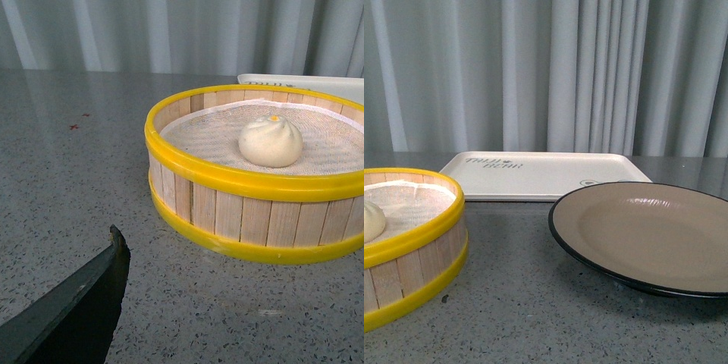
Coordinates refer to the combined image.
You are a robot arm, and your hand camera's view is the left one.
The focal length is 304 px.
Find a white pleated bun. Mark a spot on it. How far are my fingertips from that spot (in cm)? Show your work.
Where the fingertips would meet: at (252, 250), depth ≈ 10.2 cm
White pleated bun: at (270, 141), depth ≈ 25.2 cm
Ahead = object depth - fingertip depth = 25.2 - 10.2 = 15.0 cm
Right of the fingertips ≈ 2.9 cm
Down from the fingertips ≈ -5.9 cm
Straight-line distance = √(ahead² + right² + down²) = √(15.0² + 2.9² + (-5.9)²) = 16.4 cm
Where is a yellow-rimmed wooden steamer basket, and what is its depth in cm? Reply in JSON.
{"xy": [271, 220], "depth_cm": 18.6}
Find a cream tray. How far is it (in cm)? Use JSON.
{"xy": [362, 91], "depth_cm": 64.9}
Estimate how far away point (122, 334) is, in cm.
15.7
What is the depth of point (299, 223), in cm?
18.7
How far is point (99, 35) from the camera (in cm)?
64.1
